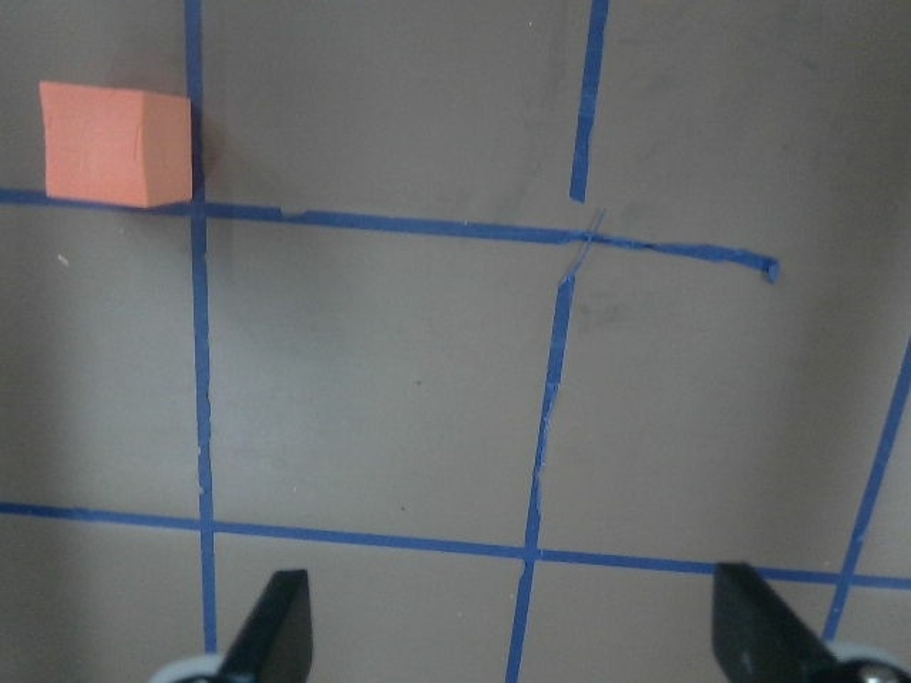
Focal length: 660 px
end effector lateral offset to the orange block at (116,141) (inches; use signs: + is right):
-8
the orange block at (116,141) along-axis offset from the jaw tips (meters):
0.22
